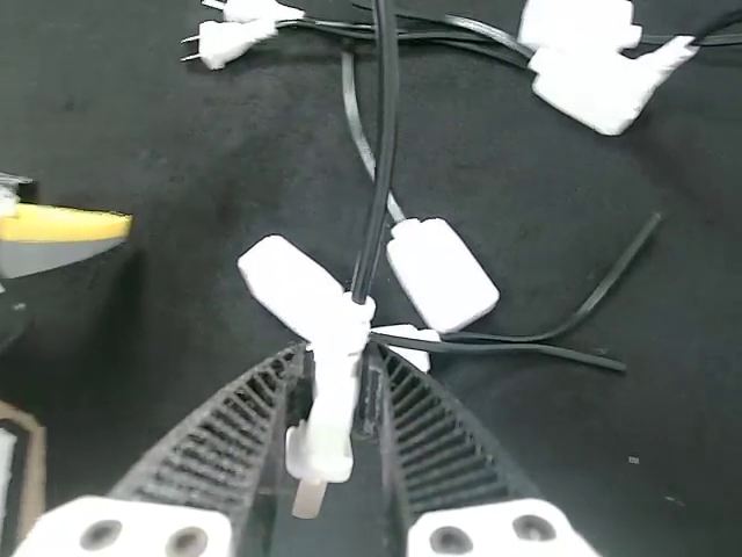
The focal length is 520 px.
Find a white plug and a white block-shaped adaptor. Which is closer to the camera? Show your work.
White plug: at (225, 41), depth ≈ 28.2 cm
White block-shaped adaptor: at (438, 273), depth ≈ 23.5 cm
Compare the depths: 23.5 < 28.2
Answer: white block-shaped adaptor
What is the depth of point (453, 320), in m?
0.232
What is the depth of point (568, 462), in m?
0.229
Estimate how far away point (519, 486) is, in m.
0.084
